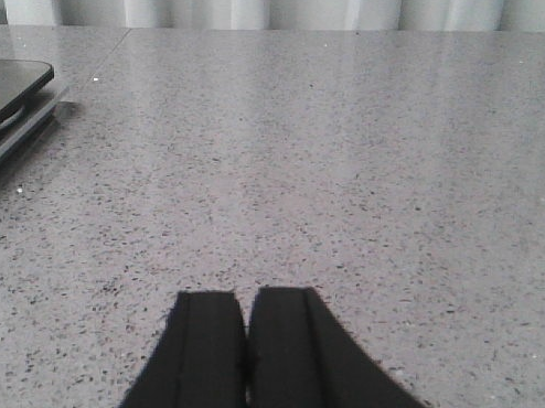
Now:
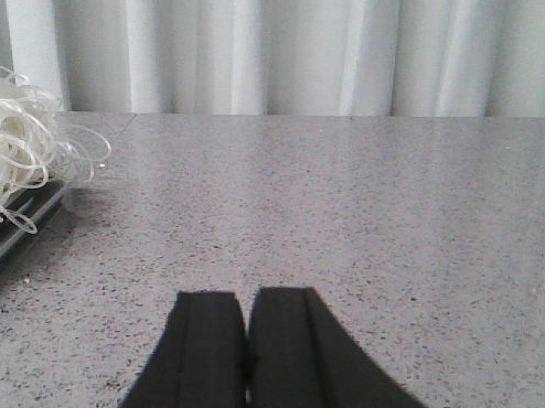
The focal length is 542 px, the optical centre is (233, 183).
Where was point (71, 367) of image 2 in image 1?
[66, 273]
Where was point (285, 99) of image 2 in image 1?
[287, 13]
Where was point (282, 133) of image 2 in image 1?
[285, 48]
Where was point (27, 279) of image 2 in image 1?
[19, 189]
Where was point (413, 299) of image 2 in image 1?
[417, 209]
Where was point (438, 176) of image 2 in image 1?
[447, 90]
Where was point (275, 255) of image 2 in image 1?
[276, 167]
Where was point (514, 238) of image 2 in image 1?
[524, 150]
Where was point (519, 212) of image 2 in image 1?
[529, 124]
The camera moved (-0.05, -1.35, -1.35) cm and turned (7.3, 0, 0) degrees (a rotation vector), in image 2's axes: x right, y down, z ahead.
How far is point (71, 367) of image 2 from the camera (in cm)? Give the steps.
In image 1: (66, 273)
Lens distortion: small
Corrected for the turn = (66, 273) rotated by (-7.3, 0, 0) degrees = (61, 346)
Shift in y = 346 − 367 = -21 px
Pixels from centre = 346 − 183 = 163 px
Depth = (focal length × move down − pixels from centre × move ahead) / shift = (542 × (-1.35) − 163 × (-1.35)) / (-21) = (-731.7 − (-220.05)) / (-21) = -511.65 / (-21) = 24.4 cm
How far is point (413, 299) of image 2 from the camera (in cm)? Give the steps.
In image 1: (417, 209)
Lens distortion: small
Corrected for the turn = (417, 209) rotated by (-7.3, 0, 0) degrees = (420, 279)
Shift in y = 279 − 299 = -20 px
Pixels from centre = 279 − 183 = 96 px
Depth = (focal length × move down − pixels from centre × move ahead) / shift = (542 × (-1.35) − 96 × (-1.35)) / (-20) = (-731.7 − (-129.6)) / (-20) = -602.1 / (-20) = 30.1 cm
